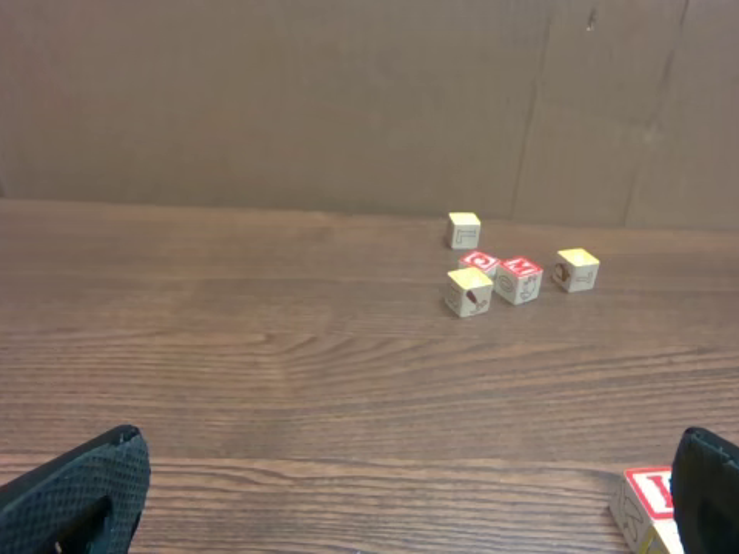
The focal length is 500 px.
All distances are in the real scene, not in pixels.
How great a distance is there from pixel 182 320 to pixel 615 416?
33.8 cm

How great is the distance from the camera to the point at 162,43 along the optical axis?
552 millimetres

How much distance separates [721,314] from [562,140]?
25.4 cm

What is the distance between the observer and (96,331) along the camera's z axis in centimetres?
40.4

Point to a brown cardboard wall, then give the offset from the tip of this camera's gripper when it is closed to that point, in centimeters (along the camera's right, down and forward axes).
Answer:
(373, 93), offset (0.0, -24.0, 46.5)

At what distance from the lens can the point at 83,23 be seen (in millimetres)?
548

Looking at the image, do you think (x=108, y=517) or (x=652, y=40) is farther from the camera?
(x=652, y=40)

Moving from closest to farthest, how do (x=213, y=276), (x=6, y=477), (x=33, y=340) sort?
(x=6, y=477) < (x=33, y=340) < (x=213, y=276)

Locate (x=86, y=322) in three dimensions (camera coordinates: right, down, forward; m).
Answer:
(-0.225, 0.036, 0.414)

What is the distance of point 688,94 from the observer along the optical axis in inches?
21.13

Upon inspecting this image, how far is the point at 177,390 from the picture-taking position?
0.348 meters

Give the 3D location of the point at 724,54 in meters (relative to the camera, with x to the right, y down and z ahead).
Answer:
(0.386, -0.242, 0.514)

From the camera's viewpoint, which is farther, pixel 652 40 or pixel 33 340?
pixel 652 40

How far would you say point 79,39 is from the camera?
0.557m

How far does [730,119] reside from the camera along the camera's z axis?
548 millimetres

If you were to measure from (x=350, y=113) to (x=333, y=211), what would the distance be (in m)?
0.125

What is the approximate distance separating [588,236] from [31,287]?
1.905 feet

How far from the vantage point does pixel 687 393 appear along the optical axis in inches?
13.91

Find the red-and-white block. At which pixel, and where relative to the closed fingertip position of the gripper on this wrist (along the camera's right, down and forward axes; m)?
(644, 500), offset (0.133, 0.079, 0.146)
